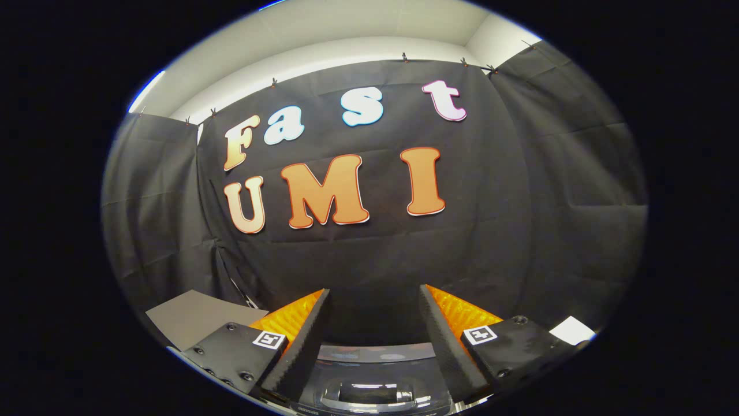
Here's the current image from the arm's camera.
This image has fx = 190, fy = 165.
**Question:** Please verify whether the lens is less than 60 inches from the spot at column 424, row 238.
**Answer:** yes

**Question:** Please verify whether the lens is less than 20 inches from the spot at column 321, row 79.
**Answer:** no

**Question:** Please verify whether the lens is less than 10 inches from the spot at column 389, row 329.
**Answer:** no

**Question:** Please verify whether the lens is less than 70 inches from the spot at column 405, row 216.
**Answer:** yes

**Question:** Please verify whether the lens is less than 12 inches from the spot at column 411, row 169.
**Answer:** no

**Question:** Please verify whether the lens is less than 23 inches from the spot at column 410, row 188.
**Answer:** no

